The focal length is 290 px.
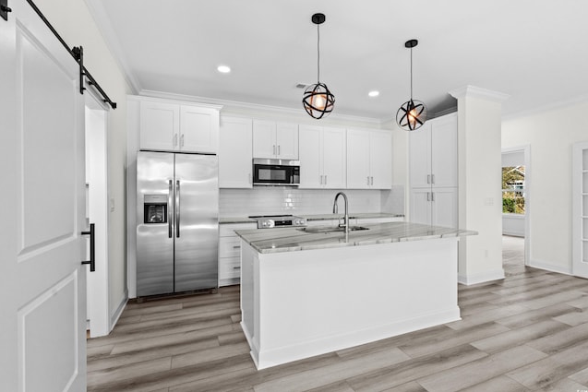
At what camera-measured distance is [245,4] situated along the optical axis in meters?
2.28

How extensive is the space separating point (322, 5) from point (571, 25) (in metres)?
2.21

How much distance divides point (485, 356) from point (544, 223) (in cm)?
388

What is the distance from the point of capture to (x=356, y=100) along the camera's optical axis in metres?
4.59

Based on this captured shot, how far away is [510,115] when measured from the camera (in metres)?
5.27

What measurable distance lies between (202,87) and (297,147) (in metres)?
1.67

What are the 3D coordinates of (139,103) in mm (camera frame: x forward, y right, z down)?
(3617, -1916, -1147)

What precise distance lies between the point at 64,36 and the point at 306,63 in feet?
7.24

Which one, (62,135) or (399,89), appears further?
(399,89)

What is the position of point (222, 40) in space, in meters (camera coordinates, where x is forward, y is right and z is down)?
(2.80, -0.68, -1.50)

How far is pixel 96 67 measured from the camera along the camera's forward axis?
2.49 m

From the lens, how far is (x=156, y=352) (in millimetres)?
2330

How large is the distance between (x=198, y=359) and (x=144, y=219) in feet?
6.08

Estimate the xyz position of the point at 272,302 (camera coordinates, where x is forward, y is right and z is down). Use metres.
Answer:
(2.16, -0.16, 0.79)

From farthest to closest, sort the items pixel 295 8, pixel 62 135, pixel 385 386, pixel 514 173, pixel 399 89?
1. pixel 514 173
2. pixel 399 89
3. pixel 295 8
4. pixel 385 386
5. pixel 62 135

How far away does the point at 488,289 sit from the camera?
384 centimetres

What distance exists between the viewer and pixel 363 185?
17.3 feet

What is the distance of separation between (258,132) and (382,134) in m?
2.37

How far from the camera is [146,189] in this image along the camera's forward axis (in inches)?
135

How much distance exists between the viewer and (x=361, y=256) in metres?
2.45

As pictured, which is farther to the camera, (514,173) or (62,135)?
(514,173)

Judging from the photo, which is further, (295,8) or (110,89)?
(110,89)

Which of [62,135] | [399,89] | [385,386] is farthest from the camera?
[399,89]
